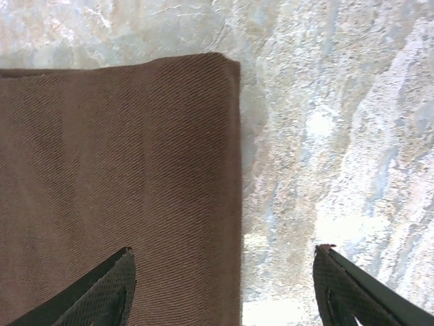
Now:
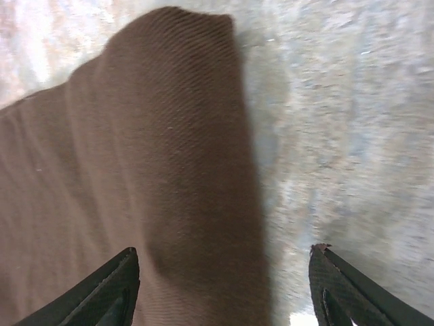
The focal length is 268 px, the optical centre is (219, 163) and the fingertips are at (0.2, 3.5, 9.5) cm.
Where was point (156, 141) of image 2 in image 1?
[195, 140]
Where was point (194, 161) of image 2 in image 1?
[221, 157]
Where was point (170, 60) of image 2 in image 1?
[215, 88]
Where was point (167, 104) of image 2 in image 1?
[208, 116]
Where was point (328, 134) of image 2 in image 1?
[289, 147]
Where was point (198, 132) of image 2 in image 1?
[225, 138]
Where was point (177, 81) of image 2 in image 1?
[218, 102]
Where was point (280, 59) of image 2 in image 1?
[264, 97]
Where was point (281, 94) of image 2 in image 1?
[262, 119]
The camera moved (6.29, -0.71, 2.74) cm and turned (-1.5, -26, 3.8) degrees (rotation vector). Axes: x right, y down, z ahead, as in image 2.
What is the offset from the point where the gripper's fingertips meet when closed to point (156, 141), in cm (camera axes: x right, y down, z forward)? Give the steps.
In image 1: (195, 140)
Lens distortion: small
With the camera's turn undone = (195, 140) rotated by (1.5, 26, -3.8) degrees = (319, 129)
Parallax in x = 319 - 156 = 163 px
Pixels from centre = 319 - 219 = 100 px
Depth = (focal length · move right - pixels from centre · move ahead) / parallax = (268 · 6.29 - 100 · 2.74) / 163 = (1685.72 - 274) / 163 = 1411.72 / 163 = 8.7 cm
Right of the camera = (x - centre x) · depth / focal length = (156 - 219) · 8.7 / 268 = -2.0 cm
Down from the camera = (y - centre y) · depth / focal length = (141 - 163) · 8.7 / 268 = -0.7 cm
Offset = (right, down, depth) - fingertips = (-2.0, -0.7, 8.7) - (0.2, 3.5, 9.5) = (-2.2, -4.2, -0.8) cm
Between the fingers? no
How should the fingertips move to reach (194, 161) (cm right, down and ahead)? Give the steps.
In image 1: (221, 157)
Lens distortion: small
With the camera's turn undone = (221, 157) rotated by (1.5, 26, -3.8) degrees = (351, 144)
Parallax in x = 351 - 194 = 157 px
Pixels from centre = 351 - 219 = 132 px
Depth = (focal length · move right - pixels from centre · move ahead) / parallax = (268 · 6.29 - 132 · 2.74) / 157 = (1685.72 - 361.68) / 157 = 1324.04 / 157 = 8.4 cm
Right of the camera = (x - centre x) · depth / focal length = (194 - 219) · 8.4 / 268 = -0.8 cm
Down from the camera = (y - centre y) · depth / focal length = (161 - 163) · 8.4 / 268 = -0.1 cm
Offset = (right, down, depth) - fingertips = (-0.8, -0.1, 8.4) - (0.2, 3.5, 9.5) = (-1.0, -3.6, -1.1) cm
Between the fingers? no
